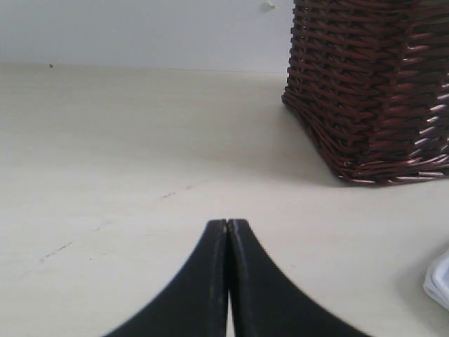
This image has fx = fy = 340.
Operator: The basket at (372, 84) on the left side of the tool? Return a boolean.
Robot: False
Operator: Is 36 cm more than the distance from the fingertips to the shirt at (441, 284)? Return a boolean.
Robot: True
Operator: how far up or down should you move the gripper, in its own frame, to line up on the basket at (372, 84)?
Robot: That's 1.3 cm up, gripper frame.
Operator: What is the depth gap between the gripper fingertips and the basket at (372, 84), along the approach direction only?
Robot: Roughly 25.3 cm ahead of the tips.
